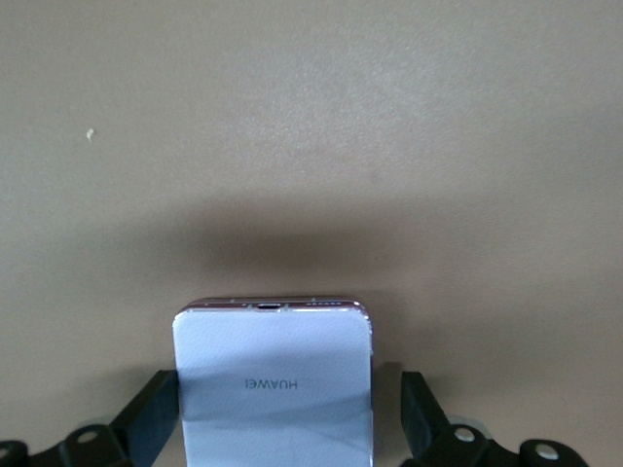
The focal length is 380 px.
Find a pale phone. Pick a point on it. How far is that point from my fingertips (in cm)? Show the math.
Where the fingertips would meet: at (290, 380), depth: about 16.4 cm
Pale phone: at (275, 370), depth: about 13.9 cm
Ahead = object depth - fingertip depth = 13.9 - 16.4 = -2.5 cm
Right of the fingertips: about -0.4 cm
Down from the fingertips: about -1.3 cm
Straight-line distance = sqrt(ahead^2 + right^2 + down^2) = sqrt((-2.5)^2 + (-0.4)^2 + (-1.3)^2) = 2.8 cm
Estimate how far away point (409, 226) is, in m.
0.146
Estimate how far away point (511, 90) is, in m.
0.136
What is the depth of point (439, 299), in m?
0.151
